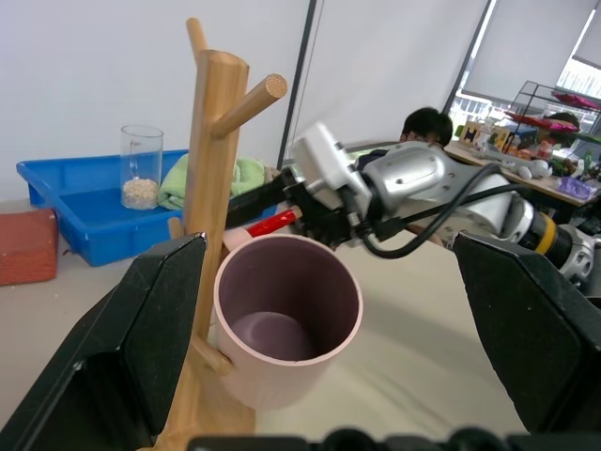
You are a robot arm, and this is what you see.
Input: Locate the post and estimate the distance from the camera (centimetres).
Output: (214,141), 18.8 centimetres
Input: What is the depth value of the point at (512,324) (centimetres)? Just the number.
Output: 7.8
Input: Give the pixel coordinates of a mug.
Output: (286,324)
